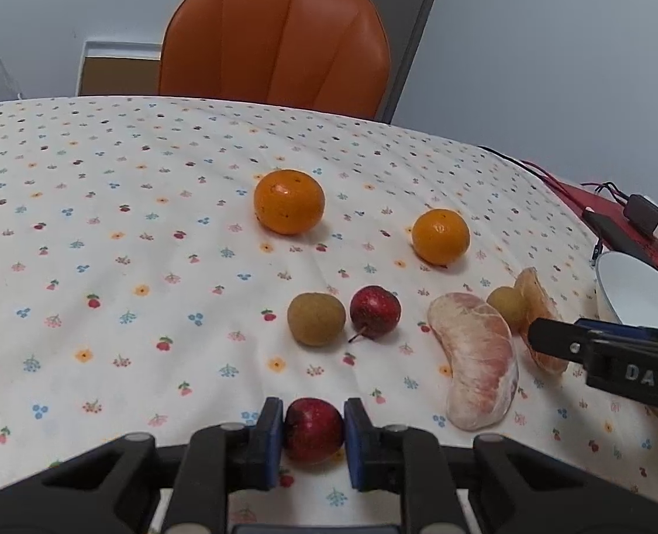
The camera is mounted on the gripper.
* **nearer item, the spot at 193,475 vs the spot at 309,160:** spot at 193,475
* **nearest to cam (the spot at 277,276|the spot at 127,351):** spot at 127,351
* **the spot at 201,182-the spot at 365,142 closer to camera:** spot at 201,182
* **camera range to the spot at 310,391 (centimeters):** 18.5
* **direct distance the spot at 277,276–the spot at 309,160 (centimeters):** 16.0
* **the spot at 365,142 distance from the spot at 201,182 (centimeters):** 20.8
